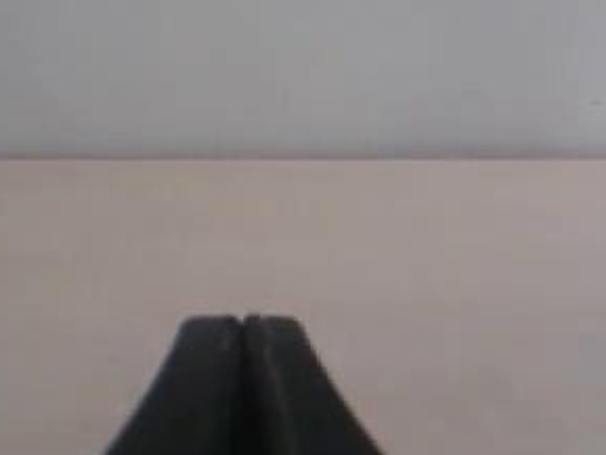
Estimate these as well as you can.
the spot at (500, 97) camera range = 0.775 m.
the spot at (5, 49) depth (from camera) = 0.652 m.
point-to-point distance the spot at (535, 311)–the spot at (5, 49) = 0.365 m.
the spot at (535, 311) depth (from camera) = 0.593 m.
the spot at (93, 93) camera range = 0.685 m.
